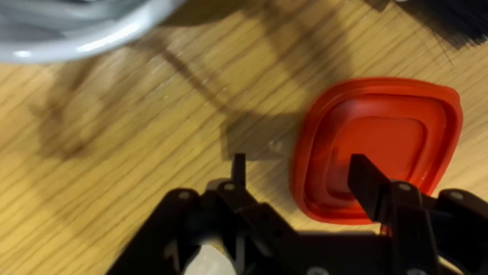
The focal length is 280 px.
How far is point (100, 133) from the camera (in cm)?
17.2
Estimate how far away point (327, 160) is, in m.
0.196
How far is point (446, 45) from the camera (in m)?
0.175
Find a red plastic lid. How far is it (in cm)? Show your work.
Location: (385, 141)
Endpoints: (295, 144), (451, 158)
Size in the image = √((451 − 295)² + (158 − 144)²) = 157 px
Actual size ≈ 11.5 cm
Distance from the camera = focal length × actual size / size in the image = 280 × 11.5 / 157 = 20.5 cm
